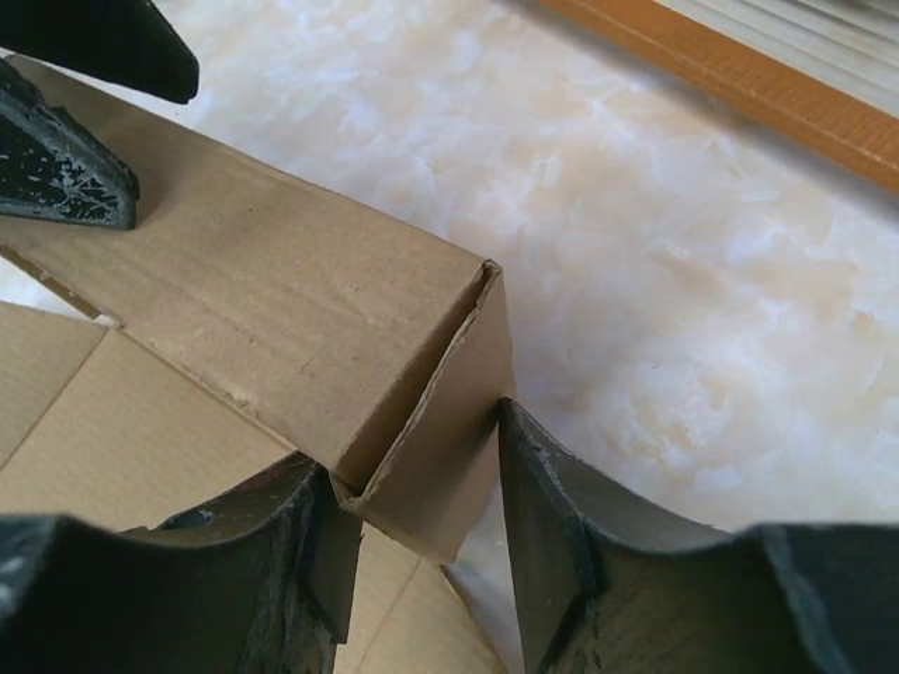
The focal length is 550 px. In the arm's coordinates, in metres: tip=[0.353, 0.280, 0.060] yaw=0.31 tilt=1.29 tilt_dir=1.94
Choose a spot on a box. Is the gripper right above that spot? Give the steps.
Box: pixel (267, 301)
Spot straight below the gripper: (435, 416)
Gap right in the picture ≈ -0.024 m
Gap up in the picture ≈ 0.011 m
Picture right, in the arm's axes = (cos(yaw), sin(yaw)) = (cos(0.31), sin(0.31)) = (0.952, 0.305)
Picture up, in the arm's axes = (-sin(yaw), cos(yaw)) = (-0.305, 0.952)
Move = gap right × picture right + gap up × picture up = -0.024 × (0.952, 0.305) + 0.011 × (-0.305, 0.952) = (-0.026, 0.003) m
Goal = tip + move = (0.353, 0.280) + (-0.026, 0.003) = (0.327, 0.283) m
Length of the move = √((-0.026)² + 0.003²) = 0.026 m
Lined up (within 0.02 m)? 0.026 ≥ 0.02, so no
